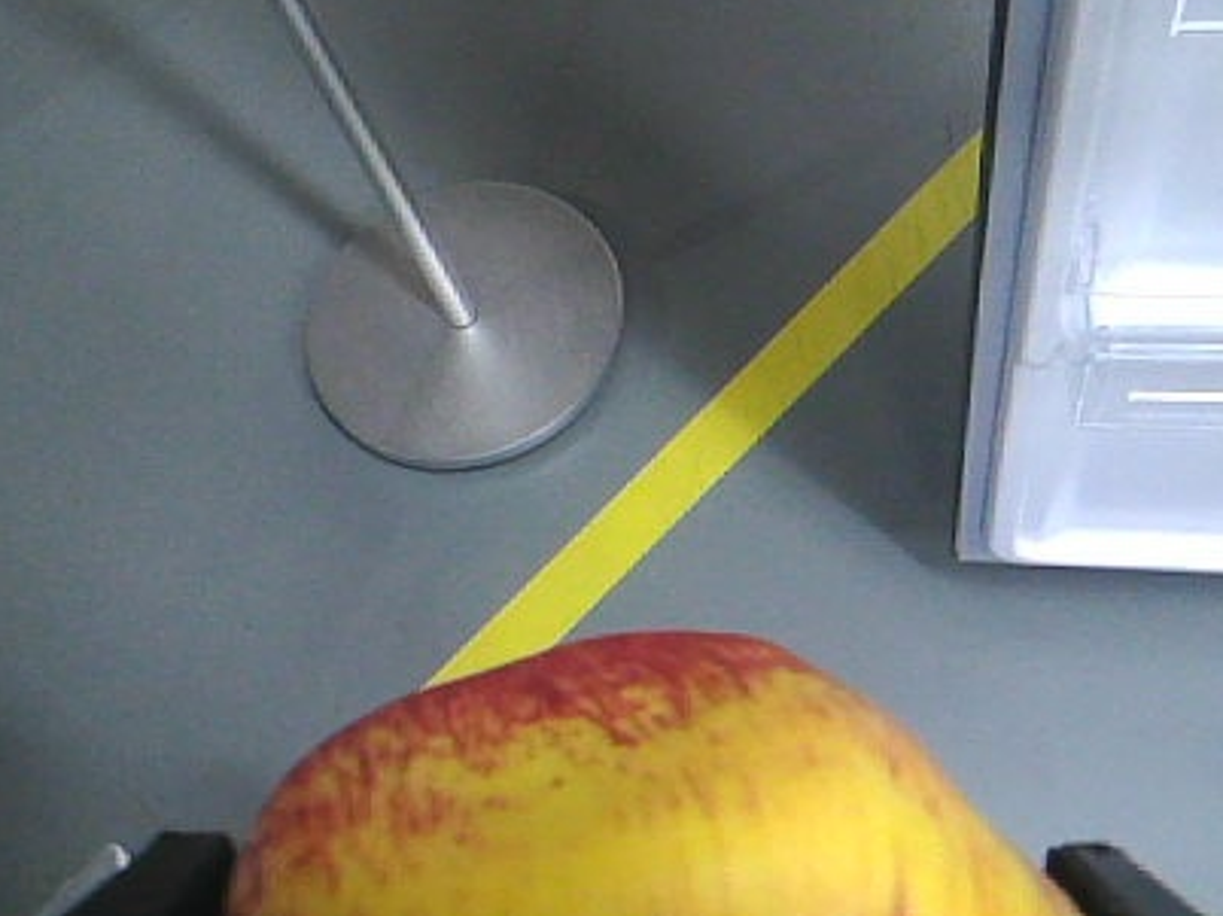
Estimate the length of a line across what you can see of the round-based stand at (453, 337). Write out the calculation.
Real size ≈ 27.5 cm
Opposite edges: (331, 412), (607, 244)
Size in pixels = √((607 - 331)² + (412 - 244)²) = 323 px
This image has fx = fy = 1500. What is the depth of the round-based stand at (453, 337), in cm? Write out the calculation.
Distance = focal length × real size / size in pixels = 1500 × 27.5 / 323 = 127.7 cm
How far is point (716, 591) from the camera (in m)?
1.177
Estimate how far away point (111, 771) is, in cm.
118.5
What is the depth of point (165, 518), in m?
1.278
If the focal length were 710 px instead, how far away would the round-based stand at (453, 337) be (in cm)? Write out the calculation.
Distance = focal length × real size / size in pixels = 710 × 27.5 / 323 = 60.4 cm
